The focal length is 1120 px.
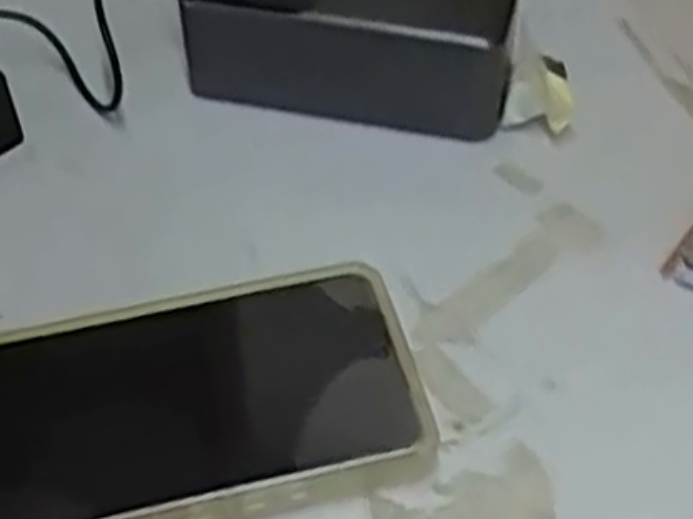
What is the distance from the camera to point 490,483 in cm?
34.5

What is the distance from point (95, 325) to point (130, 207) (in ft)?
0.334

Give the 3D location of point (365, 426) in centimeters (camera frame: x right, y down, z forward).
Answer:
(0.6, 5.0, 34.2)

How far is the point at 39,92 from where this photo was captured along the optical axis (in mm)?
493

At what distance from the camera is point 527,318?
382 millimetres

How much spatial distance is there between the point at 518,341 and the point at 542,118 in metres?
0.116

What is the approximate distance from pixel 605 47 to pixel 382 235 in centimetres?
12.7

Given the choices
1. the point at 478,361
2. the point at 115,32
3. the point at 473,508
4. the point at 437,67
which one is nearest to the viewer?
the point at 473,508

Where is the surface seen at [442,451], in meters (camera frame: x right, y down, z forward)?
(0.030, 0.059, 0.348)

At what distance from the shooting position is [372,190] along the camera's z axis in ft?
1.543

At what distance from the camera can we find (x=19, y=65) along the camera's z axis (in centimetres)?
48.3

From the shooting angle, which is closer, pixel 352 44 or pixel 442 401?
pixel 442 401

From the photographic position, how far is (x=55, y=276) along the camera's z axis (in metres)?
0.493

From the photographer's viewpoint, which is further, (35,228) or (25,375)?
(35,228)

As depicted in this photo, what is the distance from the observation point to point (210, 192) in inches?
19.04

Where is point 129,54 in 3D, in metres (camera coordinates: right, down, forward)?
(-0.091, -0.086, 0.468)

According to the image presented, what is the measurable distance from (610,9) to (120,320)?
0.264 m

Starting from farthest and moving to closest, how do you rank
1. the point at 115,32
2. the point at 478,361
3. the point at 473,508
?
the point at 115,32
the point at 478,361
the point at 473,508

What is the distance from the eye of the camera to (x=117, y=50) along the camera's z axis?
46.5 centimetres

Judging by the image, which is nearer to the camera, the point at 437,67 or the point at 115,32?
the point at 437,67

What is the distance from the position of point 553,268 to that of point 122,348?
0.153m

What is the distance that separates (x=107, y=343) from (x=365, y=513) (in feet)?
0.344

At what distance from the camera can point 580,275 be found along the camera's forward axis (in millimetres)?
399
